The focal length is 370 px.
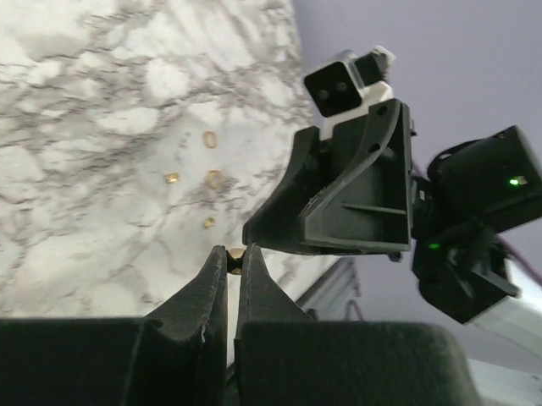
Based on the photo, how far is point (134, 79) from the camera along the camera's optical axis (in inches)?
13.95

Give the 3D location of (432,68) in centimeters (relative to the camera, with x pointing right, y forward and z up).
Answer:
(27.7, 64.1, 23.1)

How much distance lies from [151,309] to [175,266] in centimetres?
5.1

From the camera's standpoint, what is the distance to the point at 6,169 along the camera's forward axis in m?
0.248

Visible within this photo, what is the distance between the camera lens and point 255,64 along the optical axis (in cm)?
55.7

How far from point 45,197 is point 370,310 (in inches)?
27.84

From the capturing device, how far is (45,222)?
0.877 feet

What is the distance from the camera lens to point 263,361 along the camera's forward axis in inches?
1.23

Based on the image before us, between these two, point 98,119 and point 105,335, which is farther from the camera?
point 98,119

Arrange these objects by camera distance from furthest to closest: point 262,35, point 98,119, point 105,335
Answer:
point 262,35, point 98,119, point 105,335

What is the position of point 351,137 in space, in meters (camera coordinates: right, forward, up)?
(0.059, 0.273, 0.048)

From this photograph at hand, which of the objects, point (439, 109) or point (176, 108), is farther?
point (439, 109)

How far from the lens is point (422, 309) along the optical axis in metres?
0.752

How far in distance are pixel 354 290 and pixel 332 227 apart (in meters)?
0.646

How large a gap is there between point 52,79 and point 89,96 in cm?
3.2

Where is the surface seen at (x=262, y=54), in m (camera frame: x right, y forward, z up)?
(-0.015, 0.578, 0.234)

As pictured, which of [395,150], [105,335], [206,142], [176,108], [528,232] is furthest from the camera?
[528,232]

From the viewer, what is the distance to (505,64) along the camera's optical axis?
23.28 inches

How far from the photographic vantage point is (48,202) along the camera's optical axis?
0.270 meters

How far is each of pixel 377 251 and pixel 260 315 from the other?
16.5cm

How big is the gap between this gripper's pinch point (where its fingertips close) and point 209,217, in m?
0.286

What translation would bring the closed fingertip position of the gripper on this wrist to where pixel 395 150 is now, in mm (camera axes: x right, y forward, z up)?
(94, 93, 55)

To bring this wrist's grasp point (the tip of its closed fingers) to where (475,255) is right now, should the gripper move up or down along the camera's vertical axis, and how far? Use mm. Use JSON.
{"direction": "down", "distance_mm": 24}

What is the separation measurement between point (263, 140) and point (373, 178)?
0.337 meters

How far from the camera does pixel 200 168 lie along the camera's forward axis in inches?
16.68

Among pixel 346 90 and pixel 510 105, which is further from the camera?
pixel 510 105

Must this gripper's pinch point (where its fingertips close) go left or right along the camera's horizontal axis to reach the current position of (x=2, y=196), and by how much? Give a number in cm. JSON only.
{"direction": "left", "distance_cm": 17.3}
